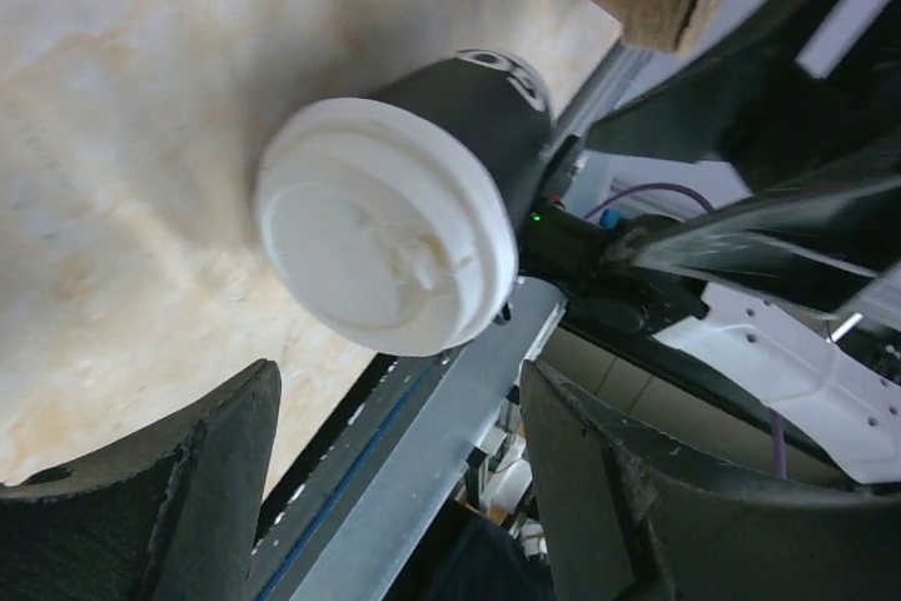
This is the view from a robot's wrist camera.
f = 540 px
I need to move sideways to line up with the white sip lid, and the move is 0.003 m left.
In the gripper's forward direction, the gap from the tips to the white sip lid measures 0.030 m.
